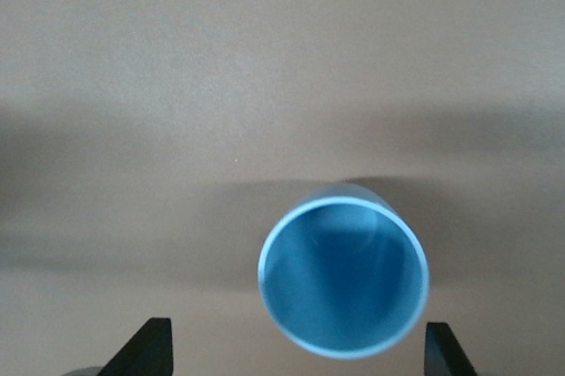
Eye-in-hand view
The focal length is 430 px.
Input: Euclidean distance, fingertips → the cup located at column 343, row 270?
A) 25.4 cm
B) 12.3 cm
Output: B) 12.3 cm
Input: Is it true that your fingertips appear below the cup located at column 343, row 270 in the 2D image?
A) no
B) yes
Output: B) yes
